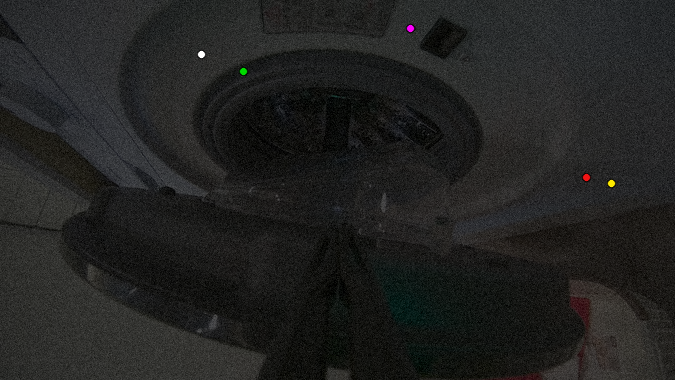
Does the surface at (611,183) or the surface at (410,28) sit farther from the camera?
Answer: surface at (611,183)
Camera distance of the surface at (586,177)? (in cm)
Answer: 31
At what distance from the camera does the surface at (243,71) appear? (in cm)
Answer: 21
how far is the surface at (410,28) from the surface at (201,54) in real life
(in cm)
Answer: 15
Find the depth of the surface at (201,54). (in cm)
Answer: 19
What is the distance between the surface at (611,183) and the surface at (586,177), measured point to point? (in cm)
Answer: 5
